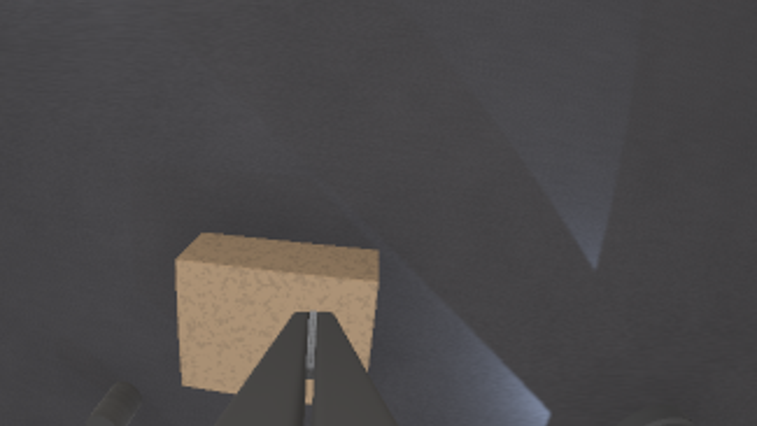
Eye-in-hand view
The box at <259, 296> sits 9.7 centimeters from the gripper's fingertips.
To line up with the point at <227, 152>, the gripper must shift left.
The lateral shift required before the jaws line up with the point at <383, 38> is 3.1 centimeters right.
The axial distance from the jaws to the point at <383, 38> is 15.1 centimeters.
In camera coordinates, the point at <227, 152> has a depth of 28.2 centimeters.
